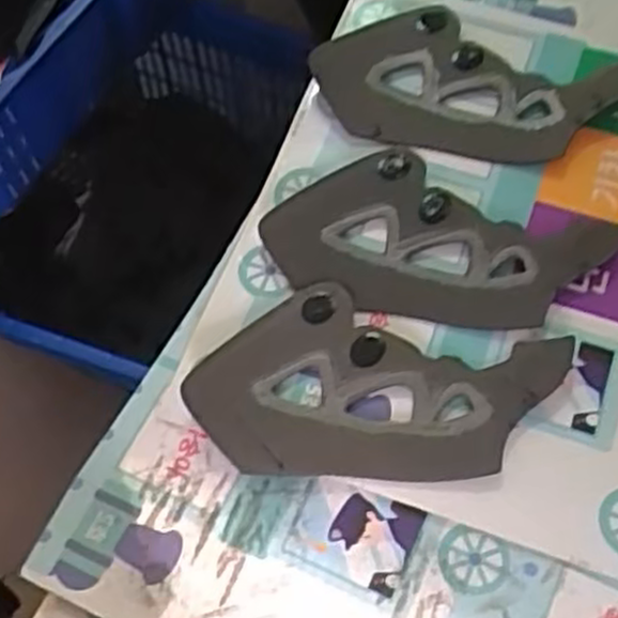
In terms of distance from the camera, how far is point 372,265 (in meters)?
0.57

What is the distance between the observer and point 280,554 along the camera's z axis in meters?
0.48

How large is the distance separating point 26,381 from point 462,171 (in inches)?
35.55

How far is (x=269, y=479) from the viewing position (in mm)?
500

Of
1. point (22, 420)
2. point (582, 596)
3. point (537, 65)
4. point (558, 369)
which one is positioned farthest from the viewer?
point (22, 420)

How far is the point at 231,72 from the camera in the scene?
1321 mm

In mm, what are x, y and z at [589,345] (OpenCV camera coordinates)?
(179, 24, 538)

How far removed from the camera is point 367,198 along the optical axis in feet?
1.94

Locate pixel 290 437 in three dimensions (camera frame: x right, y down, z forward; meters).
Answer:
(-0.011, 0.078, 0.508)

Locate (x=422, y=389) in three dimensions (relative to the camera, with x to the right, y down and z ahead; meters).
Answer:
(0.070, 0.050, 0.520)

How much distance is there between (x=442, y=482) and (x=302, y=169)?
0.802ft

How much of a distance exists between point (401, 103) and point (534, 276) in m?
0.18

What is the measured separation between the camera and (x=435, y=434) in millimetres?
507

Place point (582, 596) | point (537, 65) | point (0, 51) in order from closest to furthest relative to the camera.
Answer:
point (582, 596), point (537, 65), point (0, 51)

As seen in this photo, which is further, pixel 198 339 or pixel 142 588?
pixel 198 339

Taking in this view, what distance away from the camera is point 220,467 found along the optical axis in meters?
0.50

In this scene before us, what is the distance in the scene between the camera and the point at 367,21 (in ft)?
2.25

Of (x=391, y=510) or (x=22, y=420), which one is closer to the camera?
(x=391, y=510)

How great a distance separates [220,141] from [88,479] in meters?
0.92

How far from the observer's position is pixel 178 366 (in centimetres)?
53.5

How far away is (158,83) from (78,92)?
36.6cm

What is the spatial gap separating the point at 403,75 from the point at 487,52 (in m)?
0.07

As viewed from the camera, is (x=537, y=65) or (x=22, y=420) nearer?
(x=537, y=65)
